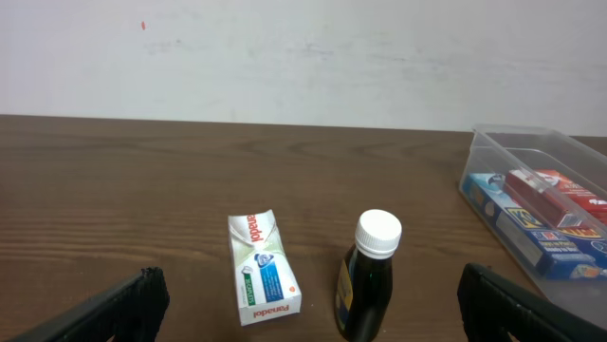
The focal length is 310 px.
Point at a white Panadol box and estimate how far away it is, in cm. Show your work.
Position in the image: (268, 294)
Endpoints: (234, 271), (287, 262)
Span in pixels = √((287 − 234)² + (271 − 262)²) = 54 px
Actual span ≈ 4.7 cm
Distance = focal length × actual span ÷ span in pixels = 310 × 4.7 ÷ 54 = 27.0 cm
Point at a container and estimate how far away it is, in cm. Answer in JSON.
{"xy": [524, 150], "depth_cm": 43.0}
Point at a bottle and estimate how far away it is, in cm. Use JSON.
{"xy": [363, 294], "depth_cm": 22.1}
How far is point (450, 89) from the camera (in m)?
0.60
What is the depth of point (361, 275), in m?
0.22
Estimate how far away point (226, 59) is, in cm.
54.1
